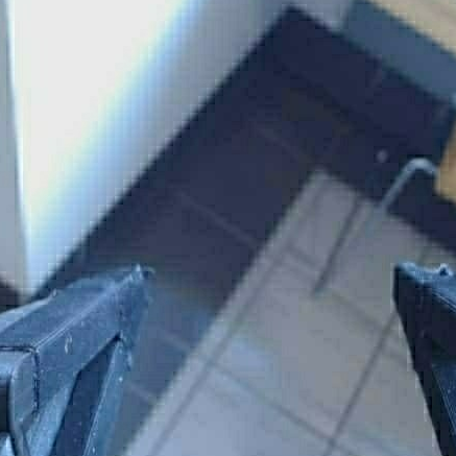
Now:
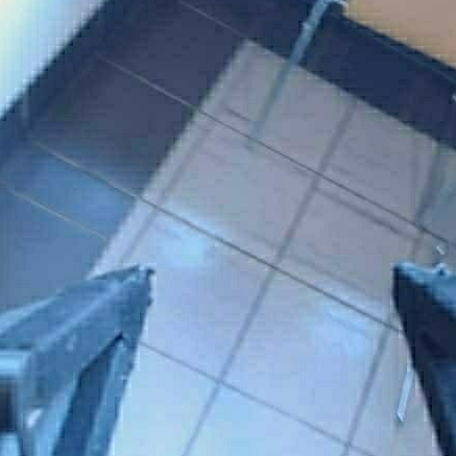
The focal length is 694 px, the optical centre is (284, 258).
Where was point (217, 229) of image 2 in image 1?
[274, 389]
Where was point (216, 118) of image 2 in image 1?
[282, 258]
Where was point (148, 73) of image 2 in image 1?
[213, 207]
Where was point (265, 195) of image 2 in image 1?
[328, 352]
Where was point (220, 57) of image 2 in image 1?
[290, 191]
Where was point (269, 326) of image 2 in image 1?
out of view
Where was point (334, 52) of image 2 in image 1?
[410, 189]
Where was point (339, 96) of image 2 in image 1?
[413, 239]
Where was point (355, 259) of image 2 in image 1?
[420, 430]
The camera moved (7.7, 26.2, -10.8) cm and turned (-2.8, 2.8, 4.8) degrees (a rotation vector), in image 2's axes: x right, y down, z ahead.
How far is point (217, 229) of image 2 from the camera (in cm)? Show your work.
Same point in image 1: (274, 389)
Lens distortion: small
Corrected for the turn = (274, 389) rotated by (2.8, -2.8, -4.8) degrees = (250, 356)
Disparity in y = 356 − 229 = 127 px
Pixels from centre = 356 − 258 = 98 px
Depth = (focal length × move down − pixels from centre × move ahead) / disparity = (694 × 26.2 − 98 × (-10.8)) / 127 = (18182.8 − (-1058.4)) / 127 = 19241.2 / 127 = 151.5 cm
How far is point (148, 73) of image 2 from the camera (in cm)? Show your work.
Same point in image 1: (213, 207)
Lens distortion: small
Corrected for the turn = (213, 207) rotated by (2.8, -2.8, -4.8) degrees = (173, 180)
Disparity in y = 180 − 73 = 107 px
Pixels from centre = 180 − 258 = -78 px
Depth = (focal length × move down − pixels from centre × move ahead) / disparity = (694 × 26.2 − (-78) × (-10.8)) / 107 = (18182.8 − 842.4) / 107 = 17340.4 / 107 = 162.1 cm
